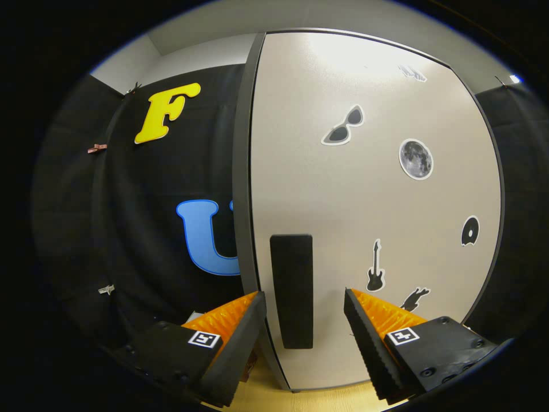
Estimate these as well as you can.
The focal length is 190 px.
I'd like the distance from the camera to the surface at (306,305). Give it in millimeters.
152 millimeters.
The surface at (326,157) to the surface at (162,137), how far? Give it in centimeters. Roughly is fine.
83 centimeters.
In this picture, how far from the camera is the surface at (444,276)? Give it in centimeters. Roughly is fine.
14 centimeters.
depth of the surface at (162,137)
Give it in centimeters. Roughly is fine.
68 centimeters.
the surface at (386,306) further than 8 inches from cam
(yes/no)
No.
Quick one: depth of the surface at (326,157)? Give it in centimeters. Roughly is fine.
15 centimeters.
